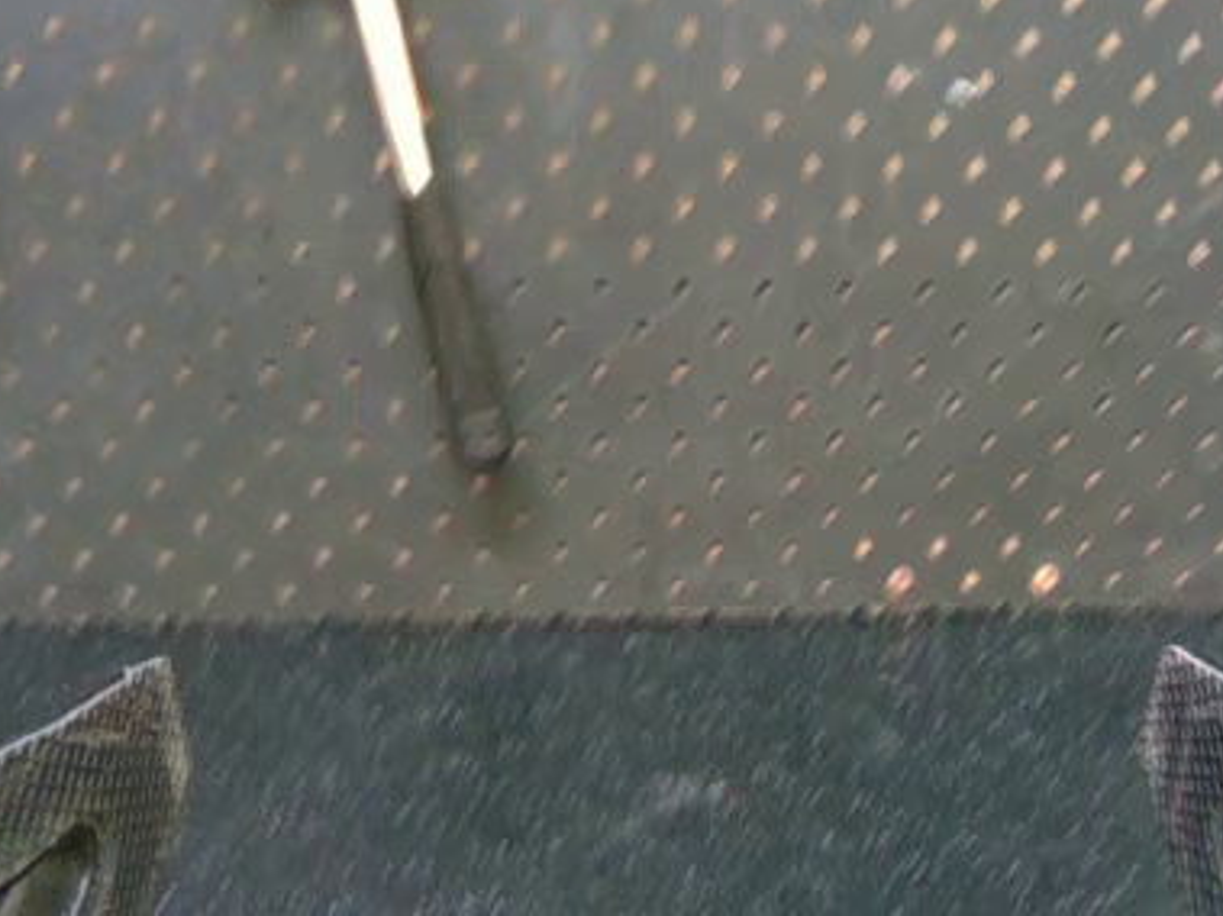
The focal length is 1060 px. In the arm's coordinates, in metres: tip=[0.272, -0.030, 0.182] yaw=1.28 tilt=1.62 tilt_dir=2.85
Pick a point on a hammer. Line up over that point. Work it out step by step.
Hammer: at (388, 62)
Spot straight below the gripper: below the image
Gap right in the image ≈ -0.081 m
Gap up in the image ≈ 0.220 m
Image right, in the arm's axes = (cos(yaw), sin(yaw)) = (cos(1.28), sin(1.28)) = (0.287, 0.958)
Image up, in the arm's axes = (-sin(yaw), cos(yaw)) = (-0.958, 0.287)
Move = gap right × image right + gap up × image up = -0.081 × (0.287, 0.958) + 0.220 × (-0.958, 0.287) = (-0.234, -0.014) m
New position = tip + move = (0.272, -0.030) + (-0.234, -0.014) = (0.038, -0.044) m
Length of the move = √((-0.234)² + (-0.014)²) = 0.234 m
Lined up before moving (within 0.02 m)? 0.234 ≥ 0.02, so no
